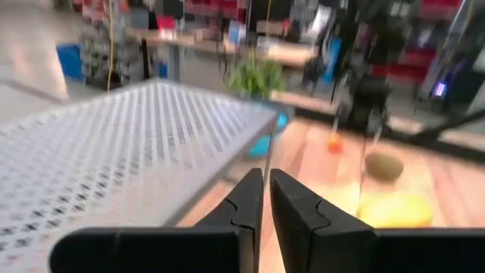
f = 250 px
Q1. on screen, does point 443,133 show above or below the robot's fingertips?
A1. Above

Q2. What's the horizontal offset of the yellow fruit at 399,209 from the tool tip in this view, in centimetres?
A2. 21.7 to the right

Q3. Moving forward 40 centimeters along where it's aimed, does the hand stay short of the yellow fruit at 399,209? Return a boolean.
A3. False

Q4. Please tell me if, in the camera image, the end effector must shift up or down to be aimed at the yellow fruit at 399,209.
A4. down

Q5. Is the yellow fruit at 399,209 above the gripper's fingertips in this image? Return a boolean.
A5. False

